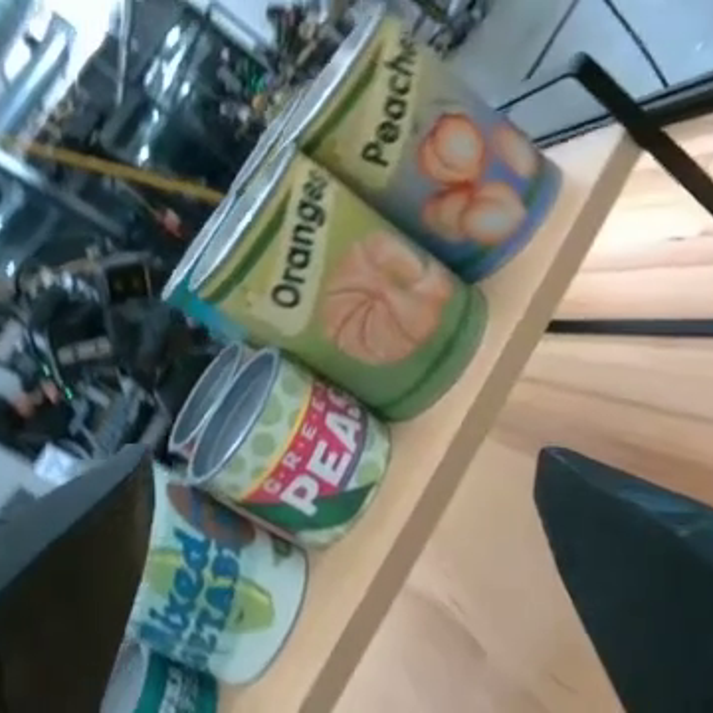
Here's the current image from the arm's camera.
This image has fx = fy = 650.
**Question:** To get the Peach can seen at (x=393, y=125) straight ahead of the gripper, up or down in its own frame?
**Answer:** For pointing at the Peach can seen at (x=393, y=125), the required vertical shift in the tool frame is up.

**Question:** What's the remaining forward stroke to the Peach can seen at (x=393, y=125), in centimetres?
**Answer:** Estimated 15.9 centimetres.

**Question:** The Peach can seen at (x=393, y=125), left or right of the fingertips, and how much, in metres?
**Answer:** 0.025 metres to the right to line up with the Peach can seen at (x=393, y=125).

